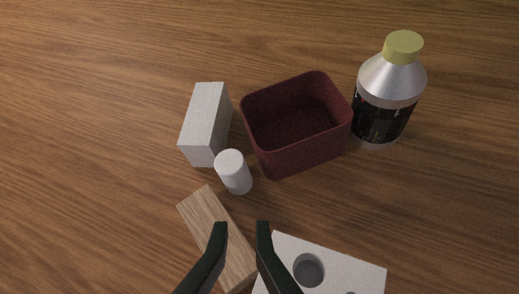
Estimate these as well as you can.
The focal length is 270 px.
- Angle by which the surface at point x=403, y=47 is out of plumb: 90°
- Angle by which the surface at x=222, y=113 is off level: 90°
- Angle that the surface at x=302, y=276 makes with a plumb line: 90°
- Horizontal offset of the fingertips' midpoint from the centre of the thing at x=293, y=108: 0.15 m
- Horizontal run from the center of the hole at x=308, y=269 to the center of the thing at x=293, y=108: 0.16 m
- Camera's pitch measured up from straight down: 33°
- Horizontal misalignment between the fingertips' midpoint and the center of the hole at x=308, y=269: 0.04 m
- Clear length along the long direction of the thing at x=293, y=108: 0.10 m
